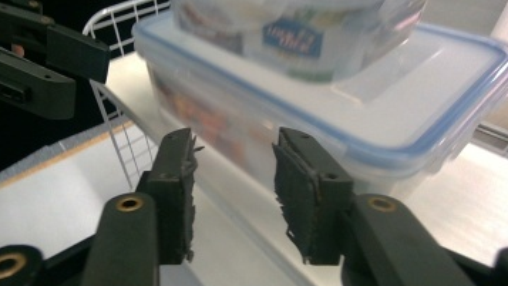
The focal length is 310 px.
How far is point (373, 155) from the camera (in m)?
0.108
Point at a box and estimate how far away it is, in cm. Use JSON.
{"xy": [392, 118], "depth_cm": 12.1}
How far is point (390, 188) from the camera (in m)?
0.114
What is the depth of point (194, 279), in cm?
34.8
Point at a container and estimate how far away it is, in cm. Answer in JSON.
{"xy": [312, 19], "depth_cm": 11.1}
